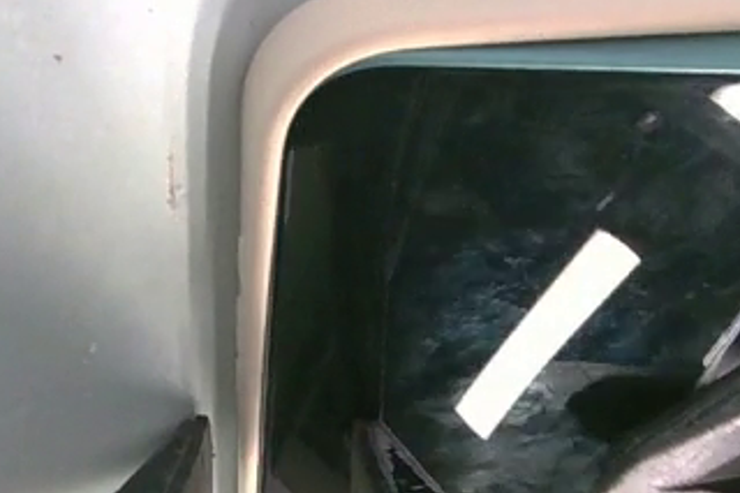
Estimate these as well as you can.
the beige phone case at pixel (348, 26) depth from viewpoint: 10.1 cm.
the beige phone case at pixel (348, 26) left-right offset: Right 0.9 cm.
